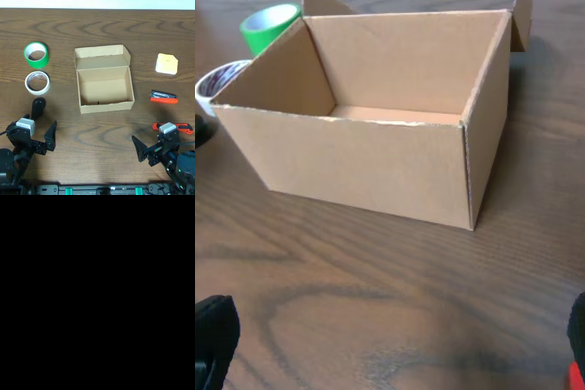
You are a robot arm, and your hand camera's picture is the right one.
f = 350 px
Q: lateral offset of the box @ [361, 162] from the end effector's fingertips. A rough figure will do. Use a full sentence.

The left-right offset of the box @ [361, 162] with respect to the end effector is 0.03 metres to the left.

